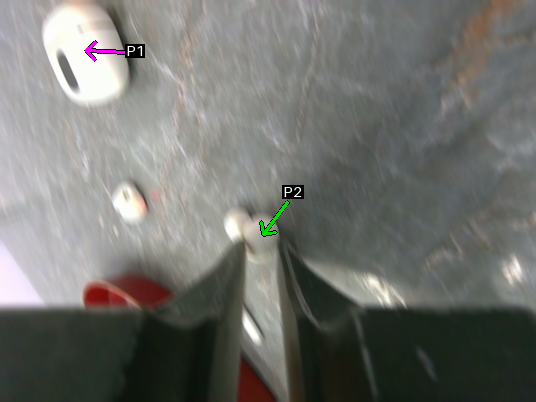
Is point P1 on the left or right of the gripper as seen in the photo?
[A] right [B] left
B
